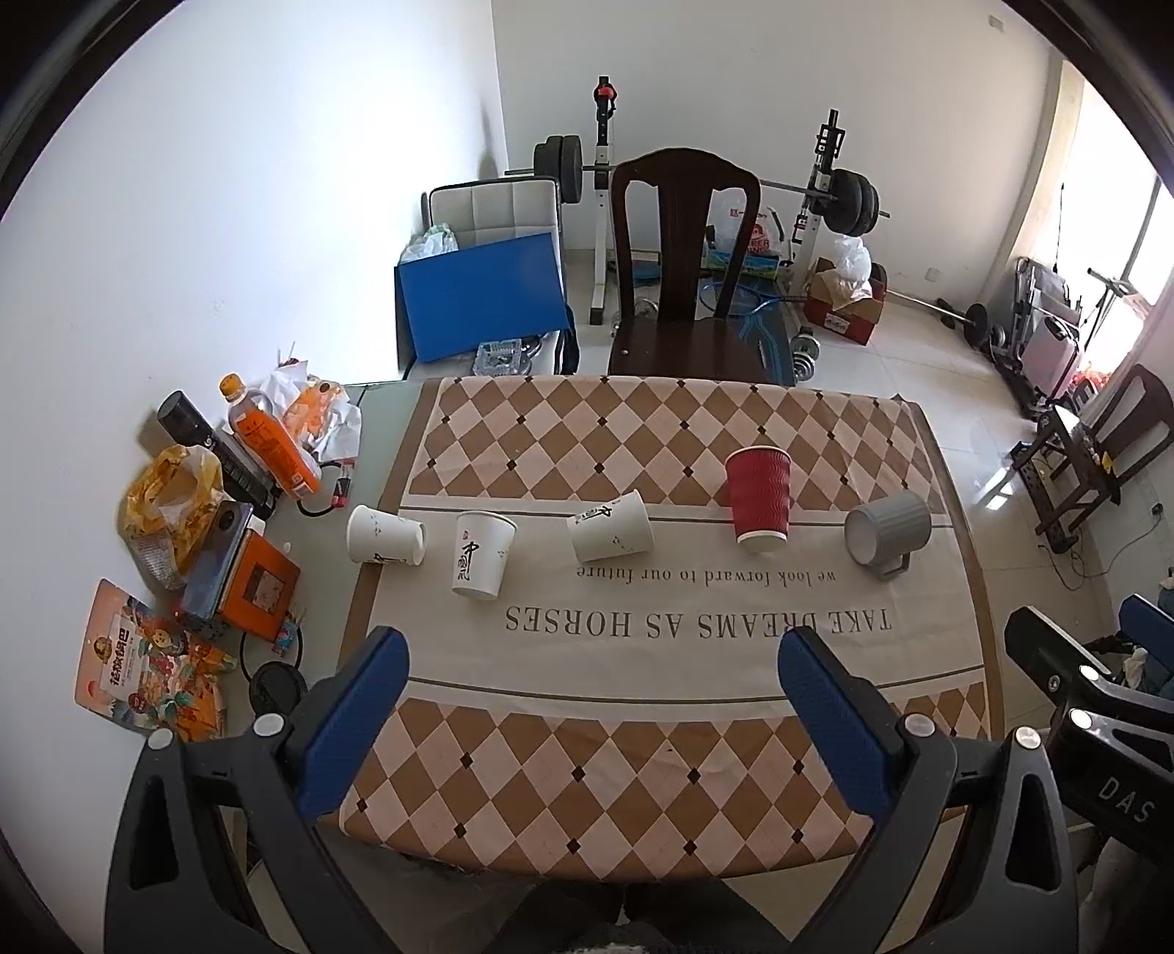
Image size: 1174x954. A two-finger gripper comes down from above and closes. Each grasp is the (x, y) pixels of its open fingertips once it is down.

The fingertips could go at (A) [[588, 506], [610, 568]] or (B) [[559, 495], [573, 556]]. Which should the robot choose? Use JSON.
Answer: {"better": "A", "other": "off_balance"}

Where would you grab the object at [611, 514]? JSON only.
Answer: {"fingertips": [[603, 500], [619, 564]]}

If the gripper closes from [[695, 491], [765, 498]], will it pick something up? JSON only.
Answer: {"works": false, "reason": "finger_hits_object"}

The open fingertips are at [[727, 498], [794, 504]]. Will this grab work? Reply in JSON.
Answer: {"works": true}

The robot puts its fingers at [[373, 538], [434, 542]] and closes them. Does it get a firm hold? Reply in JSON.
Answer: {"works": false, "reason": "finger_hits_object"}

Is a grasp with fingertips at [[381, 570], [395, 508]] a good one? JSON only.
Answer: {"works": true}

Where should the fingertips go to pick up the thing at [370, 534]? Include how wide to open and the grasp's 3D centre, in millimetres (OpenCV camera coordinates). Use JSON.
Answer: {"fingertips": [[380, 565], [393, 512]], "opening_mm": 74, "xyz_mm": [-250, 51, 516]}

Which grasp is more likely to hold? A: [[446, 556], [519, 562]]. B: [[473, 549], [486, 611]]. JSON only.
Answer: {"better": "A", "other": "finger_hits_object"}

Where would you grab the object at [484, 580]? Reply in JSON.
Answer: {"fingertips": [[451, 556], [514, 561]]}

